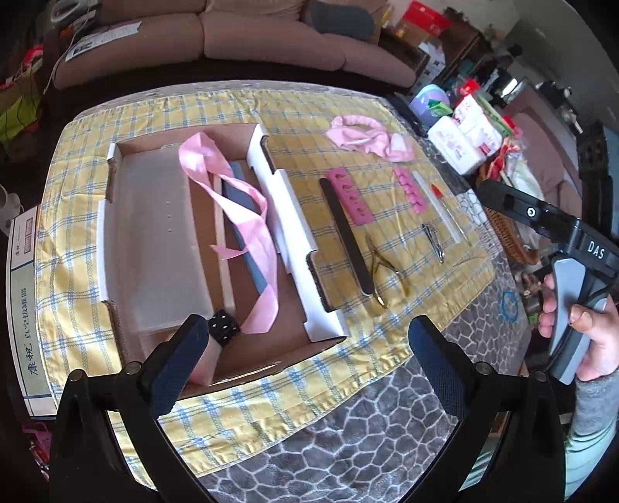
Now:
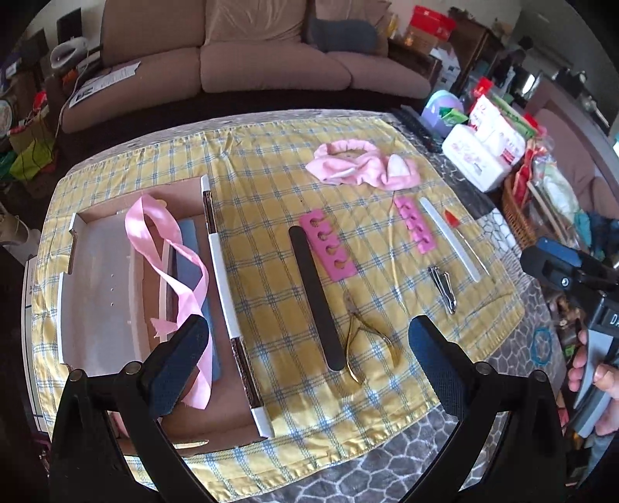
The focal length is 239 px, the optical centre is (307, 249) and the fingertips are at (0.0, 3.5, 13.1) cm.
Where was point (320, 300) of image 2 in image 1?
[350, 238]
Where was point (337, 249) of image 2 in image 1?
[357, 200]
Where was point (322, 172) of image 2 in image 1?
[340, 139]
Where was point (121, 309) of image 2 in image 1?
[178, 236]
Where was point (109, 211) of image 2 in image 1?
[154, 144]
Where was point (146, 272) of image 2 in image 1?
[199, 203]
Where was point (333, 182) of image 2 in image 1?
[347, 148]
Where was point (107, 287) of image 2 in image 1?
[161, 215]
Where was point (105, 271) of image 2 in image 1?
[154, 201]
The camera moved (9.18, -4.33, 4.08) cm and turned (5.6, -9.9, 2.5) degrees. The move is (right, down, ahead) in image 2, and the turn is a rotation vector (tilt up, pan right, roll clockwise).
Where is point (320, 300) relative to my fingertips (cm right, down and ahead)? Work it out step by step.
Same point in image 1: (350, 238)
Lens distortion: small
With the camera's turn undone = (350, 238) rotated by (-5.6, 9.9, -2.5) degrees = (394, 259)
Shift in x = 394 - 320 = 74 px
Pixels from centre = 394 - 307 = 87 px
Depth = (focal length * move right - pixels from centre * move ahead) / shift = (239 * 9.18 - 87 * 4.08) / 74 = (2194.02 - 354.96) / 74 = 1839.06 / 74 = 24.9 cm
Right of the camera = (x - centre x) * depth / focal length = (320 - 307) * 24.9 / 239 = 1.4 cm
Down from the camera = (y - centre y) * depth / focal length = (300 - 249) * 24.9 / 239 = 5.3 cm
From the fingertips = (right, down, depth) - fingertips = (1.4, 5.3, 24.9) - (0.0, 3.5, 13.1) = (1.4, 1.8, 11.8) cm
If I closed now, would that point be between the fingertips? no
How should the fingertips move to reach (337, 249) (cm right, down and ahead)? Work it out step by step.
Same point in image 1: (357, 200)
Lens distortion: small
With the camera's turn undone = (357, 200) rotated by (-5.6, 9.9, -2.5) degrees = (399, 219)
Shift in x = 399 - 337 = 62 px
Pixels from centre = 399 - 307 = 92 px
Depth = (focal length * move right - pixels from centre * move ahead) / shift = (239 * 9.18 - 92 * 4.08) / 62 = (2194.02 - 375.36) / 62 = 1818.66 / 62 = 29.3 cm
Right of the camera = (x - centre x) * depth / focal length = (337 - 307) * 29.3 / 239 = 3.7 cm
Down from the camera = (y - centre y) * depth / focal length = (249 - 249) * 29.3 / 239 = 0.0 cm
From the fingertips = (right, down, depth) - fingertips = (3.7, 0.0, 29.3) - (0.0, 3.5, 13.1) = (3.7, -3.5, 16.2) cm
If I closed now, would that point be between the fingertips? no
